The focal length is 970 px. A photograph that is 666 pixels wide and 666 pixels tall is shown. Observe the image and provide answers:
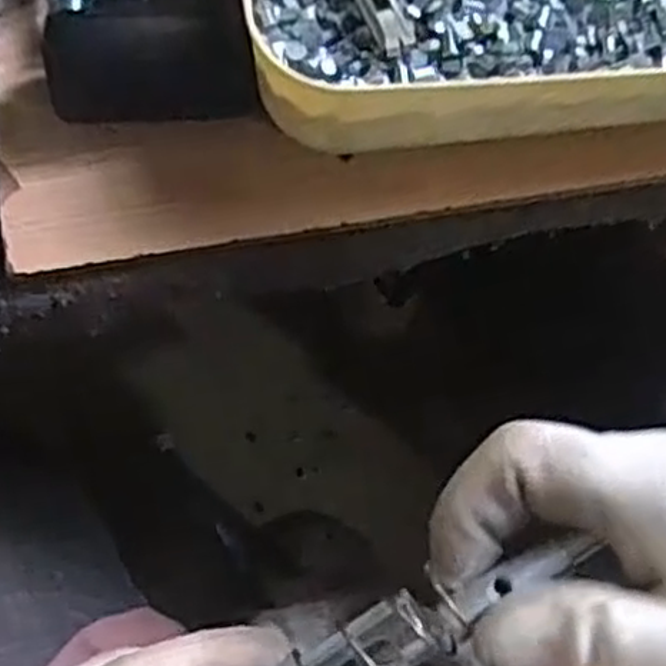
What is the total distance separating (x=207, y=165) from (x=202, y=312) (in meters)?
0.610

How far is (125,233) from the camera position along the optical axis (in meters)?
0.320

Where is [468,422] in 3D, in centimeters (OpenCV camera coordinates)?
(12.3, 8.3, 87.3)

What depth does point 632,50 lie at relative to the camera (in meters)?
0.305

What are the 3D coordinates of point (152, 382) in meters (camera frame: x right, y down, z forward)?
(-0.173, 0.050, 0.927)

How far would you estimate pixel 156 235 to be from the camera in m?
0.320

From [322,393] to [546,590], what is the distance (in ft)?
2.289

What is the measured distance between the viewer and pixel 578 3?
0.314 meters

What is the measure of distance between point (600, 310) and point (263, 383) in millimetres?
321

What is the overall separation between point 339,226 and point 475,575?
132 millimetres

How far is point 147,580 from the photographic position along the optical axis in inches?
32.63

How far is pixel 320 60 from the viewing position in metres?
0.304

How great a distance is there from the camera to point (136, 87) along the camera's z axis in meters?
0.322

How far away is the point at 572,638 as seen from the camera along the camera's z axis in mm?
221

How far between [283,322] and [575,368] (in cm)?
27.8

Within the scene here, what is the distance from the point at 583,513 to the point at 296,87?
15.2 centimetres

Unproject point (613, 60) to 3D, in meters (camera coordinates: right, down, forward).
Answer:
(0.085, -0.081, 0.304)

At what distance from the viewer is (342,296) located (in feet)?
2.989
